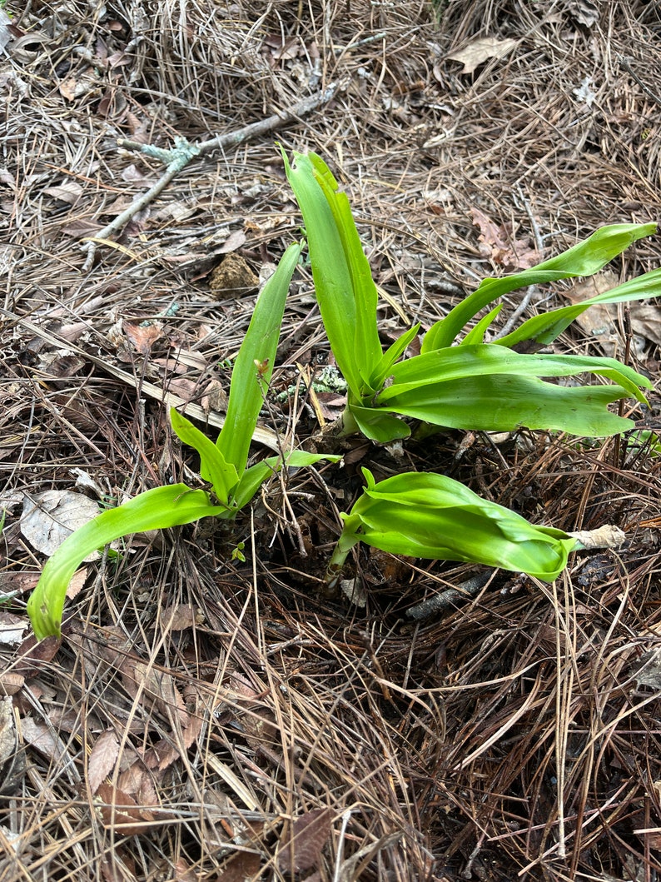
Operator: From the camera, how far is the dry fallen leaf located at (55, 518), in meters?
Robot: around 0.469 meters
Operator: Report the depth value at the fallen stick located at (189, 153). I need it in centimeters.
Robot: around 72.4 centimeters
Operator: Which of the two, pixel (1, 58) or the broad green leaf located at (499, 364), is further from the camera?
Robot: pixel (1, 58)
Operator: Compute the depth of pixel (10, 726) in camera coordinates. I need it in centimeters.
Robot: around 39.1 centimeters
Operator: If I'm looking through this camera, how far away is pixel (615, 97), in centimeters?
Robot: around 86.1 centimeters
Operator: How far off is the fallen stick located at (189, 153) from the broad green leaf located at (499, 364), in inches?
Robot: around 18.1 inches
